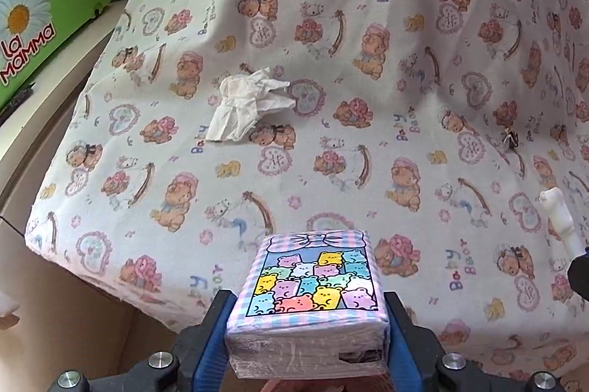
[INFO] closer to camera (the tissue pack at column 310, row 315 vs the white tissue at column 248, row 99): the tissue pack
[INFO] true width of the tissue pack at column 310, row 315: 4.9 centimetres
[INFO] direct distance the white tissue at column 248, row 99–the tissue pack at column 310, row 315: 20.0 centimetres
